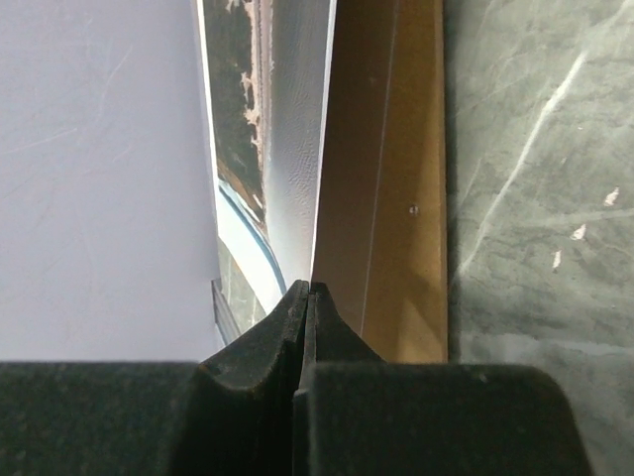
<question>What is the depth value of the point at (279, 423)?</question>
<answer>about 2.4 inches</answer>
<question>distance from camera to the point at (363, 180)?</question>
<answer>about 6.0 inches</answer>
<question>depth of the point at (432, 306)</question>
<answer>about 5.4 inches</answer>
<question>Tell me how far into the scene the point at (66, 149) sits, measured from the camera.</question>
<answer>about 16.9 inches</answer>
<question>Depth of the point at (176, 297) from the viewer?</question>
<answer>about 22.4 inches</answer>
